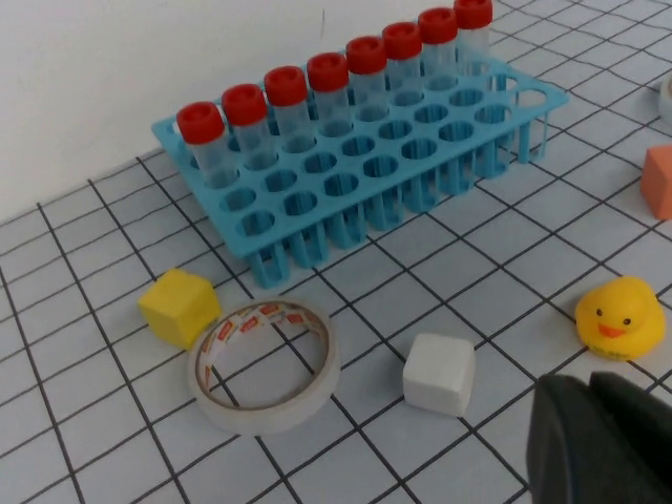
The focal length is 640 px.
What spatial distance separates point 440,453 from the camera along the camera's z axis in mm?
352

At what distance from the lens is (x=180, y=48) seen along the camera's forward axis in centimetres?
58.7

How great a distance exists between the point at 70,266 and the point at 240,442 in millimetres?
244

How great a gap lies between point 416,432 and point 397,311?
0.093 m

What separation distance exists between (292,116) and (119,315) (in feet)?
0.637

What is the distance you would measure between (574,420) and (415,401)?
28.4 cm

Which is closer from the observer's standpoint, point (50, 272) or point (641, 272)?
point (641, 272)

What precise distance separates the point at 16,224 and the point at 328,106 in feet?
1.034

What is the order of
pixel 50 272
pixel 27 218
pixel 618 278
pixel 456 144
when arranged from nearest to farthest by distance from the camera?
pixel 618 278 < pixel 456 144 < pixel 50 272 < pixel 27 218

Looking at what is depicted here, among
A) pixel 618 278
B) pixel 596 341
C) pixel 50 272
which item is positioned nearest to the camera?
pixel 596 341

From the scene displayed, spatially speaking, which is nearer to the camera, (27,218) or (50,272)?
(50,272)

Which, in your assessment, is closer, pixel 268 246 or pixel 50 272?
pixel 268 246

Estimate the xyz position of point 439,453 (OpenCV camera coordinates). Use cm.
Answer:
(5.5, 10.7, 35.2)

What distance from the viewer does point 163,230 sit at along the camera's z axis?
0.542m

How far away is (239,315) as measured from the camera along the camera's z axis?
431 millimetres

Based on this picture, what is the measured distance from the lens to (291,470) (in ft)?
1.167

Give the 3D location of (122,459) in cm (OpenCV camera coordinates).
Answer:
(-12.8, 11.9, 38.0)

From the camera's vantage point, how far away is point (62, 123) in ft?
1.848

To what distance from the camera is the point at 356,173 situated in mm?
454

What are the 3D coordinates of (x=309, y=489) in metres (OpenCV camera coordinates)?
(-0.016, 0.125, 0.346)

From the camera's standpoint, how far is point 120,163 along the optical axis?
0.614 m

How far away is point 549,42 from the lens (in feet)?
2.095

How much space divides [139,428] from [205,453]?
50 mm
